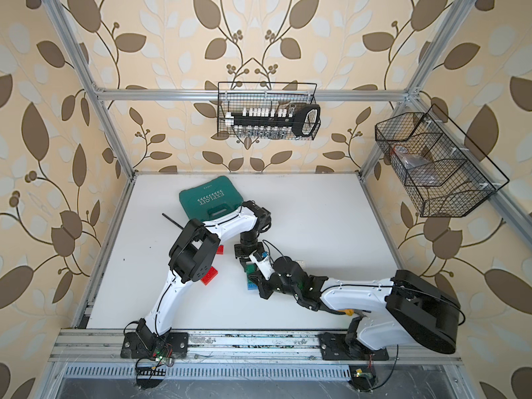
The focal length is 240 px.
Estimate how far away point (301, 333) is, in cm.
78.1
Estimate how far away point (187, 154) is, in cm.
117.9
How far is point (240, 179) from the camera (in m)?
1.232
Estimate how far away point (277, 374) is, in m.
0.713
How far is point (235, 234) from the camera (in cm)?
67.1
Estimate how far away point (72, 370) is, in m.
0.720
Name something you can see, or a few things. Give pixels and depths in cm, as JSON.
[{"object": "green plastic tool case", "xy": [213, 199], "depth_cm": 106.5}, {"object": "black allen key", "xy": [180, 226], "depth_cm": 103.5}]
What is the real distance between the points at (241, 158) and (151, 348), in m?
0.846
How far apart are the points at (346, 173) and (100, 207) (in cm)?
115.6
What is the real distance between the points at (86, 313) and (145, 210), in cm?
44.9
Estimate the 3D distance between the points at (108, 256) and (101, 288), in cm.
12.6
